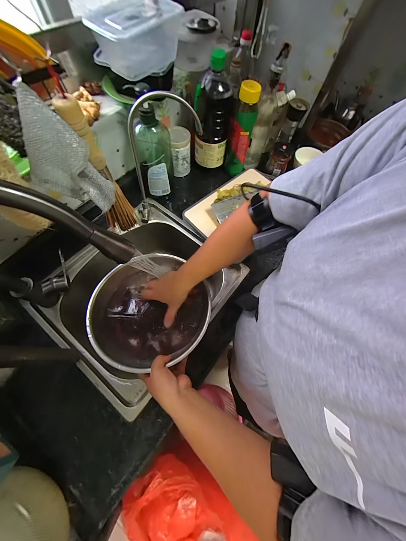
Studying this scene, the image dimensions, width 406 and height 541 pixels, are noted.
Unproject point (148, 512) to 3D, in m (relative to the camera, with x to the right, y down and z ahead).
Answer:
(-0.110, 0.491, 0.391)

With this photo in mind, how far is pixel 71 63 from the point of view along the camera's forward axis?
44.9 cm

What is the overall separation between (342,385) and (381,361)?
0.03 metres

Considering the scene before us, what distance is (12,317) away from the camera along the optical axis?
1.413 ft

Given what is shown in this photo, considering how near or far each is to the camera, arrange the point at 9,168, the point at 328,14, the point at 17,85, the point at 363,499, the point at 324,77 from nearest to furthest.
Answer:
the point at 363,499 < the point at 17,85 < the point at 9,168 < the point at 328,14 < the point at 324,77

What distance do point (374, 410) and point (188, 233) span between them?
0.54 metres

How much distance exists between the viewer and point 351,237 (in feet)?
0.58

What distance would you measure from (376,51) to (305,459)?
1188mm

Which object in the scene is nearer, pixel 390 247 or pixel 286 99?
pixel 390 247

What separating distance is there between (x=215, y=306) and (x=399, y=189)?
1.340ft

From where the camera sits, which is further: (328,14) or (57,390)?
(328,14)

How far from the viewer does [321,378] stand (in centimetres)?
16.0

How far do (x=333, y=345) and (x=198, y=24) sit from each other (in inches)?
31.30

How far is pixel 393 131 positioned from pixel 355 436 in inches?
9.91

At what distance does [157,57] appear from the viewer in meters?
0.40

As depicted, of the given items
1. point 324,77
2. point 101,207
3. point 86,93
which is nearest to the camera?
point 101,207

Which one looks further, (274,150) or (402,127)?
(274,150)

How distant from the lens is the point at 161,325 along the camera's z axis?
1.487 feet

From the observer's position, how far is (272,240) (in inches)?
12.48

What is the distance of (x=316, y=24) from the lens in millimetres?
549

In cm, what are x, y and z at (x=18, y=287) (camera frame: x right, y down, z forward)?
(-38.1, 3.5, 40.0)

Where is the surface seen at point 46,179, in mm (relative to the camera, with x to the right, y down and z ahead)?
(-214, -124, 263)

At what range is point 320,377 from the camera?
0.530ft
